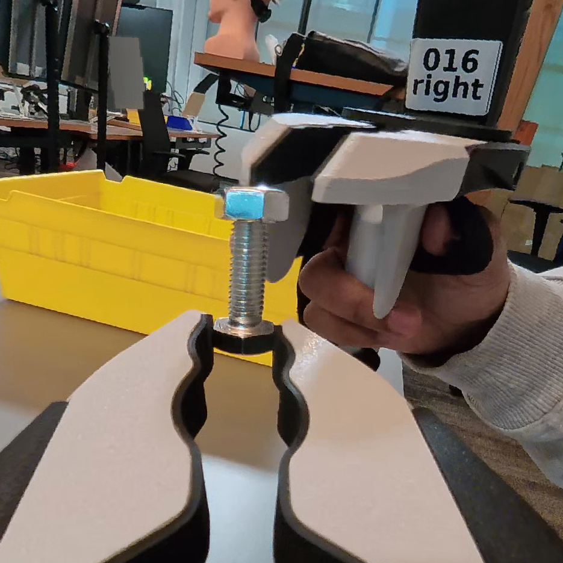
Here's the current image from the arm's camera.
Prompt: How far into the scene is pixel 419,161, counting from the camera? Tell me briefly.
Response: Estimated at 5.6 inches.

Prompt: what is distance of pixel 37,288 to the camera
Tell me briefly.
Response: It's roughly 16.7 inches from the lens.

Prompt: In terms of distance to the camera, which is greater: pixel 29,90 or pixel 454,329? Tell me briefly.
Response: The farther one is pixel 29,90.

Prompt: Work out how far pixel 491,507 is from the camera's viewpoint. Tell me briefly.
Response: Roughly 2.8 inches.

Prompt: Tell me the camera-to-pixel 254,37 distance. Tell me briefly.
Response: Roughly 68.6 inches from the viewpoint.

